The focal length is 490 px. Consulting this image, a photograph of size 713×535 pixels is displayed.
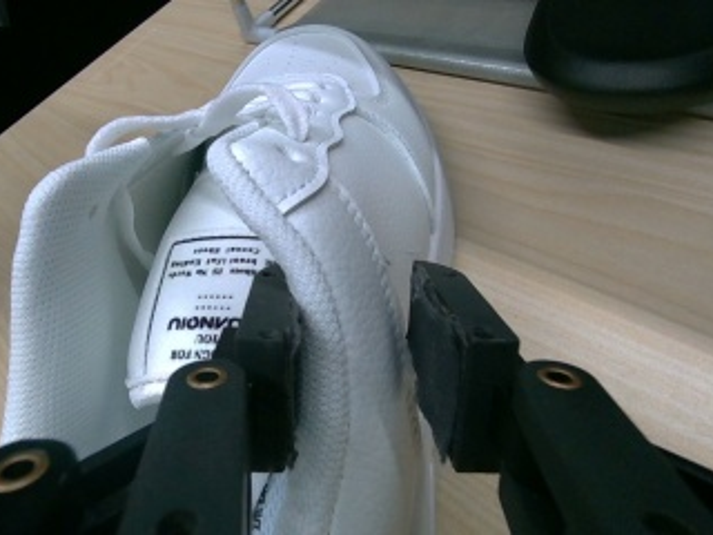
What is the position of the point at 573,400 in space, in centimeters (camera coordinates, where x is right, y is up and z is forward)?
(2.8, -1.7, 6.6)

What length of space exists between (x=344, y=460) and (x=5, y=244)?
0.297m

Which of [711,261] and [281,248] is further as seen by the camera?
[711,261]

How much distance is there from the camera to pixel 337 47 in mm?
198

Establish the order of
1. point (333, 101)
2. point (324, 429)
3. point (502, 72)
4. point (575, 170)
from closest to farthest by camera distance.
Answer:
point (324, 429)
point (333, 101)
point (575, 170)
point (502, 72)

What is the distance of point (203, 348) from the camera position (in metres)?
0.090

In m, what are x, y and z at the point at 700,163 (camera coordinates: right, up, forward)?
(0.130, 0.039, 0.195)

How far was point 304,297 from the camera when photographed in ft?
0.290

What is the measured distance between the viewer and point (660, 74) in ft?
0.587

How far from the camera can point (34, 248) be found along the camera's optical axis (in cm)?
8.6

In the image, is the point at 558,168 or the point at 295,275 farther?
the point at 558,168

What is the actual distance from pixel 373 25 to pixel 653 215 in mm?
207

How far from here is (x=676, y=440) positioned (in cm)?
14.3

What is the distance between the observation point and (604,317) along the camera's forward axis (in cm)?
16.8

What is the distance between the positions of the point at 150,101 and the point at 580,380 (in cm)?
35.5

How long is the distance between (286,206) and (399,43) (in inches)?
8.95

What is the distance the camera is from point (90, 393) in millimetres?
93

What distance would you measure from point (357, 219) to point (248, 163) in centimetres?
2.5

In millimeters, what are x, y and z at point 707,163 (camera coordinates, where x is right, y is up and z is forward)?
(132, 39, 194)

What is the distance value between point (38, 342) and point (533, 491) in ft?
0.297

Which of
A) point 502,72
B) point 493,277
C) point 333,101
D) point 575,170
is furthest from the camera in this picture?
point 502,72

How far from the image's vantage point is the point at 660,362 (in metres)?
0.156

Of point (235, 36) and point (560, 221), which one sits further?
point (235, 36)
